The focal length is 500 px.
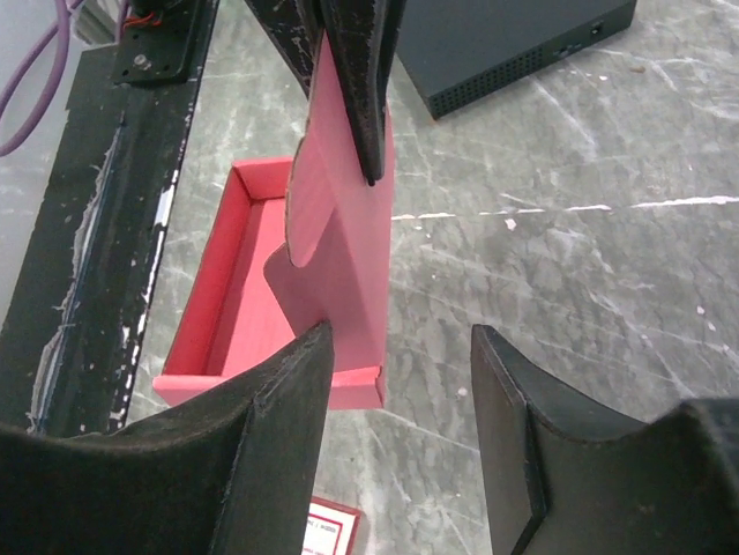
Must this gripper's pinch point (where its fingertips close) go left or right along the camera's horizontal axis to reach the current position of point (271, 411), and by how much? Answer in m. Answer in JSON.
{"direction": "left", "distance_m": 0.027}

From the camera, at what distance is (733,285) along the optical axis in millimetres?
268

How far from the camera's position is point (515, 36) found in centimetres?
33.6

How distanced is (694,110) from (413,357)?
24.6cm

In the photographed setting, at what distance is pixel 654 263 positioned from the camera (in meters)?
0.285

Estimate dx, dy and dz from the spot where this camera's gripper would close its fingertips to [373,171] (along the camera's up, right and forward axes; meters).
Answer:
(0.052, -0.008, 0.012)

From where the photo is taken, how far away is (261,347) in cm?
21.4

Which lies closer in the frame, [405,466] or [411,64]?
[405,466]

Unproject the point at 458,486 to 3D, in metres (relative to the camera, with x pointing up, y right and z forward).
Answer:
(-0.117, 0.050, 0.276)

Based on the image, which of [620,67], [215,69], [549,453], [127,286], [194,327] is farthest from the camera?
[215,69]

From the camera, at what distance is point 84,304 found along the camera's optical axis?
1.280 feet

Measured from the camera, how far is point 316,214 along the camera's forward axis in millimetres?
122

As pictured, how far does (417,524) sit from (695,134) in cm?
29.6

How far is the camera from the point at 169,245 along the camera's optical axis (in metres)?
0.389

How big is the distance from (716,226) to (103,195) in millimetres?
444

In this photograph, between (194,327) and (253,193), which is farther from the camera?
(253,193)

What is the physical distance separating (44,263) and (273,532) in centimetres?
39.7

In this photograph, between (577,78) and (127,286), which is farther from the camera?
(127,286)

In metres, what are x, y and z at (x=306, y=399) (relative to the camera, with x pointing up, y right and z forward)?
(-0.029, -0.015, 0.121)

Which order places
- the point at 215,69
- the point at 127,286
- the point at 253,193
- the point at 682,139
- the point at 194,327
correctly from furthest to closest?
the point at 215,69 > the point at 127,286 > the point at 682,139 > the point at 253,193 > the point at 194,327

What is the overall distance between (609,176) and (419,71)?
149mm

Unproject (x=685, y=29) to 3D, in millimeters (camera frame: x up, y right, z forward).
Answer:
(176, 223, 330)

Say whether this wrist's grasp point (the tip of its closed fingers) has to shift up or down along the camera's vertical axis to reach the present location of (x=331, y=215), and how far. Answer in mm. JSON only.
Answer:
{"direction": "up", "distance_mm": 34}

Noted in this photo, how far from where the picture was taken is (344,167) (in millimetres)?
141

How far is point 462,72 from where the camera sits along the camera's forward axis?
33.8 cm

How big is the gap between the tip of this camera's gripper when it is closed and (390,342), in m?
0.168

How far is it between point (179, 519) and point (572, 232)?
29.3 cm
